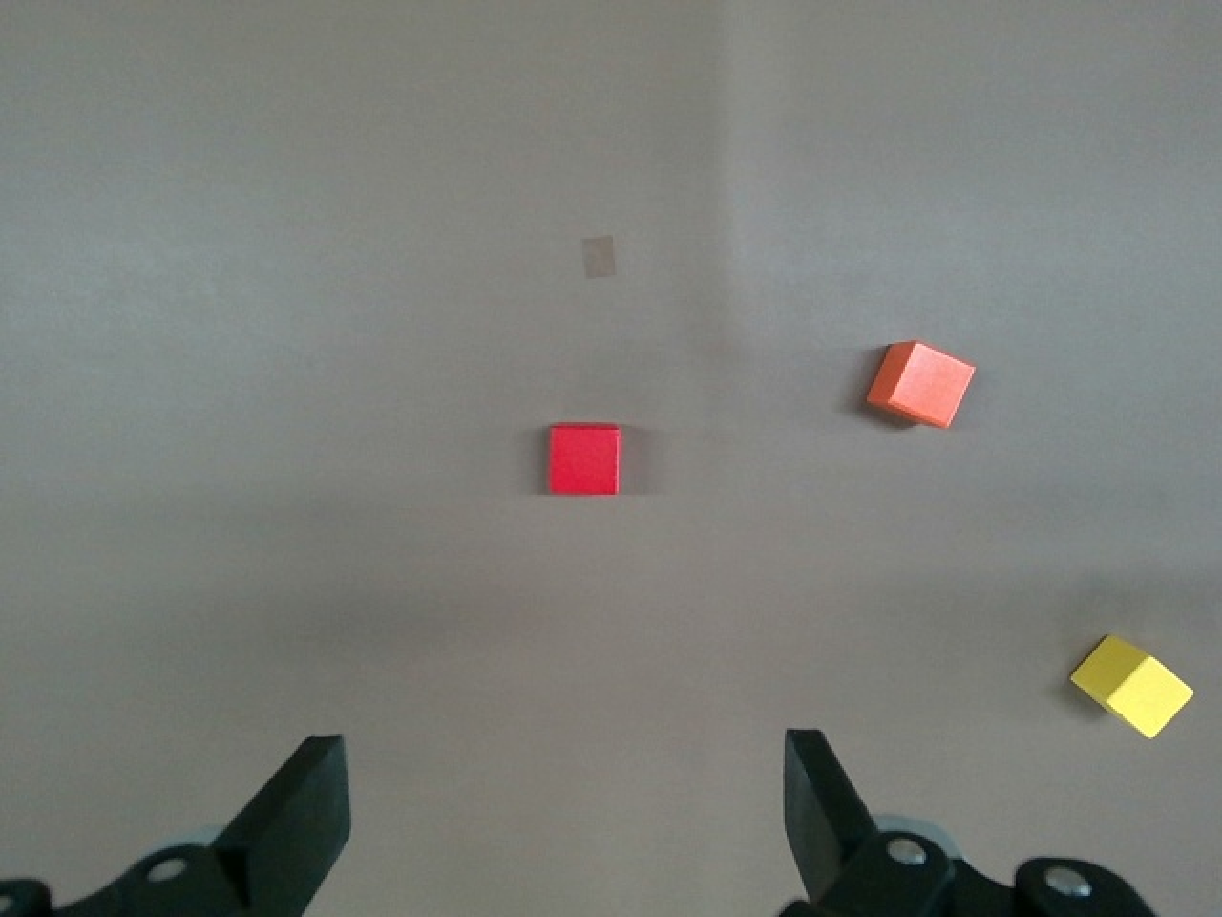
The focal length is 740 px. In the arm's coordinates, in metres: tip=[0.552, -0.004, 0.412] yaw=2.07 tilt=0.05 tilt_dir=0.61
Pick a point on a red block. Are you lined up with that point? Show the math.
Red block: at (583, 449)
Where the gripper would land: (600, 483)
Offset right in the image: about -0.012 m
Offset up in the image: about 0.025 m
Image right, in the arm's axes = (cos(yaw), sin(yaw)) = (cos(2.07), sin(2.07)) = (-0.479, 0.878)
Image up, in the arm's axes = (-sin(yaw), cos(yaw)) = (-0.878, -0.479)
Move = offset right * image right + offset up * image up = -0.012 * (-0.479, 0.878) + 0.025 * (-0.878, -0.479) = (-0.016, -0.023) m
Goal = tip + move = (0.552, -0.004) + (-0.016, -0.023) = (0.536, -0.027) m
Length of the move = sqrt((-0.016)^2 + (-0.023)^2) = 0.028 m
Lined up (within 0.02 m)? 0.028 >= 0.02, so no
